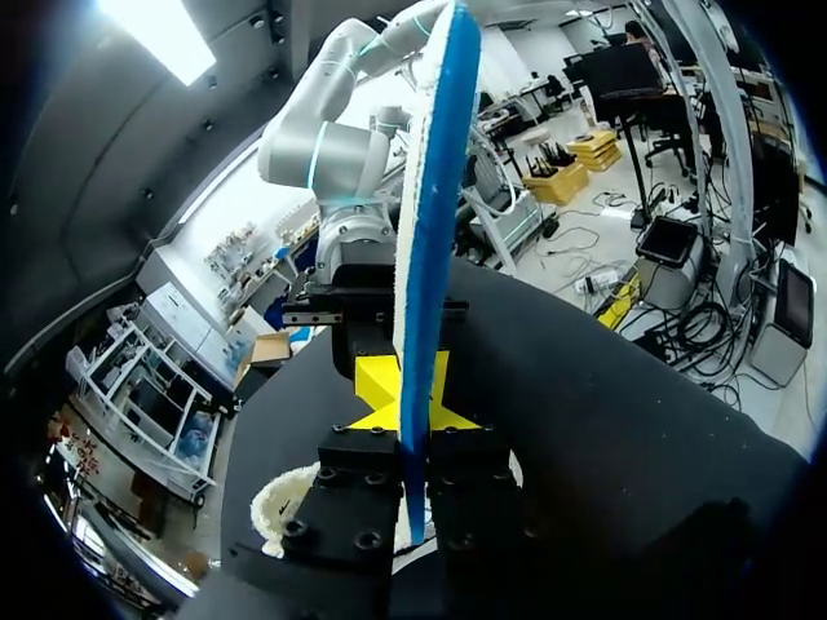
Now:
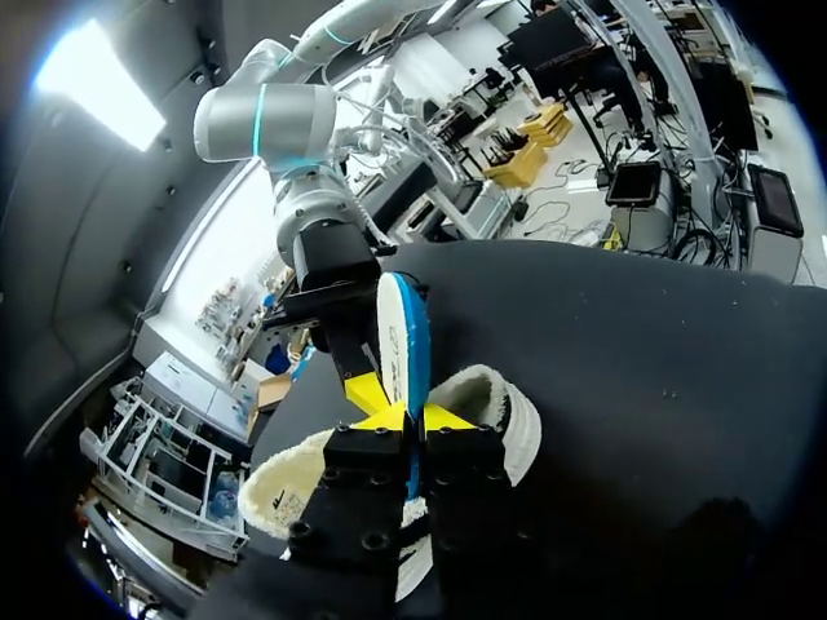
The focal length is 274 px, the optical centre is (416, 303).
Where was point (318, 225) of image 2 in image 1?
[359, 242]
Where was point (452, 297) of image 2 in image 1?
[470, 331]
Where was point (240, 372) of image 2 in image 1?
[239, 317]
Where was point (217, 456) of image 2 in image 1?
[198, 395]
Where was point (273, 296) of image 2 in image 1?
[287, 249]
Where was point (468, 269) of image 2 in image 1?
[491, 306]
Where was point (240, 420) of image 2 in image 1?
[228, 364]
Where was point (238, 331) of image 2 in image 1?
[245, 276]
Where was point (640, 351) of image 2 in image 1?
[617, 449]
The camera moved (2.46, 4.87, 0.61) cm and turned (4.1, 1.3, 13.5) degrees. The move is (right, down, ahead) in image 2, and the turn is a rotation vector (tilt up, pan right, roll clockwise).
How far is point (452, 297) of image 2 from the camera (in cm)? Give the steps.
Same point in image 1: (470, 331)
Lens distortion: small
Without the rotation = (470, 331) rotated by (-4.1, -1.3, -13.5) degrees = (471, 338)
Disparity in y = 338 - 297 = 41 px
Pixels from centre = 338 - 303 = 35 px
Depth = (focal length * move down - pixels from centre * move ahead) / disparity = (274 * 4.87 - 35 * 0.61) / 41 = (1334.38 - 21.35) / 41 = 1313.03 / 41 = 32.0 cm
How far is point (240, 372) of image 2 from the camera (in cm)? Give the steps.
Same point in image 1: (239, 317)
Lens distortion: too large to triangulate
Depth by eye: about 296.1 cm
